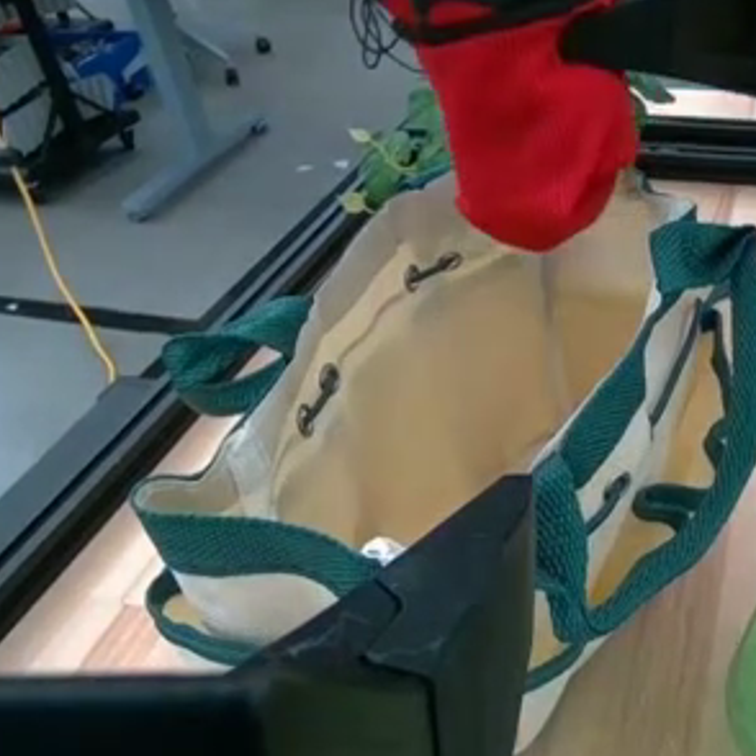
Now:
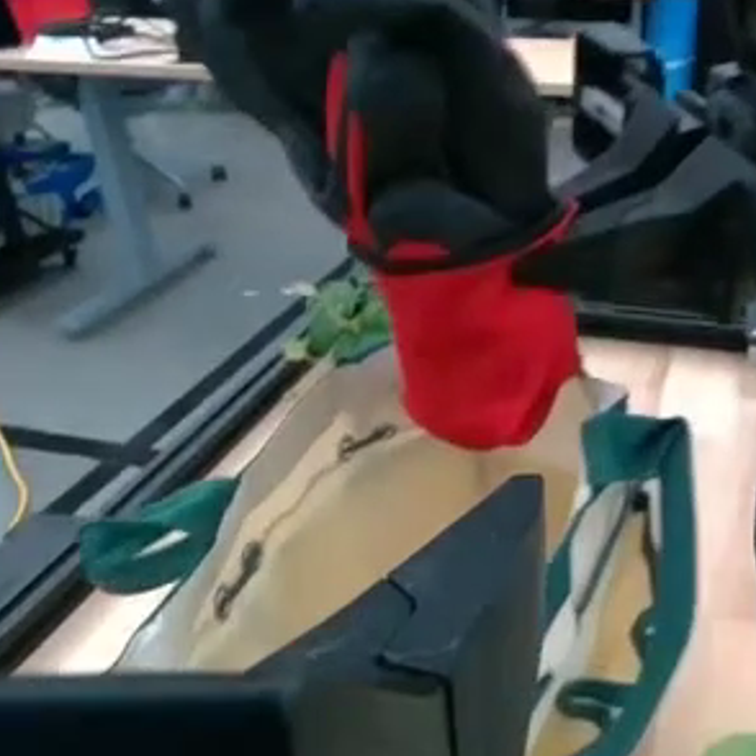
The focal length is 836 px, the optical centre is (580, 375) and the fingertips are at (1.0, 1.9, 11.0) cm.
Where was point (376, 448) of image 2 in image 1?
[441, 278]
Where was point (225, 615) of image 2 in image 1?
[308, 432]
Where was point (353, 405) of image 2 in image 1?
[416, 232]
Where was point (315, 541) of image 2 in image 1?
[387, 366]
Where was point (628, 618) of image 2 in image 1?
[702, 429]
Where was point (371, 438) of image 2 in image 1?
[436, 268]
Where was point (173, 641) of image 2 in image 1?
[261, 452]
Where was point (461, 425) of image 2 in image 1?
[514, 210]
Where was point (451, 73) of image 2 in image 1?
out of view
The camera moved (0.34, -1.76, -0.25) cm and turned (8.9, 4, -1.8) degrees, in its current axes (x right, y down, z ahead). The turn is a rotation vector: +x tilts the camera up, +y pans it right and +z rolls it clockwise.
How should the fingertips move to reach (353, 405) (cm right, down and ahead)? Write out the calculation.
In image 1: (416, 232)
Lens distortion: small
With the camera's turn undone = (416, 232) rotated by (-8.9, -4, 1.8) degrees = (360, 356)
Shift in y = 356 − 405 = -49 px
Pixels from centre = 356 − 375 = -19 px
Depth = (focal length × move down − pixels from centre × move ahead) / shift = (836 × (-1.76) − (-19) × (-0.25)) / (-49) = (-1471.36 − 4.75) / (-49) = -1476.11 / (-49) = 30.1 cm
Right of the camera = (x − centre x) × depth / focal length = (353 − 580) × 30.1 / 836 = -8.2 cm
Down from the camera = (y − centre y) × depth / focal length = (405 − 375) × 30.1 / 836 = 1.1 cm
Offset = (right, down, depth) − fingertips = (-8.2, 1.1, 30.1) − (1.0, 1.9, 11.0) = (-9.2, -0.8, 19.1) cm
Between the fingers? no
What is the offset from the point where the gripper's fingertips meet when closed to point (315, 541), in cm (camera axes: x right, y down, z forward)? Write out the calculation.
In image 1: (387, 366)
Lens distortion: small
With the camera's turn undone = (387, 366) rotated by (-8.9, -4, 1.8) degrees = (320, 491)
Shift in y = 491 − 541 = -50 px
Pixels from centre = 491 − 375 = 116 px
Depth = (focal length × move down − pixels from centre × move ahead) / shift = (836 × (-1.76) − 116 × (-0.25)) / (-50) = (-1471.36 − (-29)) / (-50) = -1442.36 / (-50) = 28.8 cm
Right of the camera = (x − centre x) × depth / focal length = (315 − 580) × 28.8 / 836 = -9.1 cm
Down from the camera = (y − centre y) × depth / focal length = (541 − 375) × 28.8 / 836 = 5.7 cm
Offset = (right, down, depth) − fingertips = (-9.1, 5.7, 28.8) − (1.0, 1.9, 11.0) = (-10.1, 3.8, 17.8) cm
Between the fingers? no
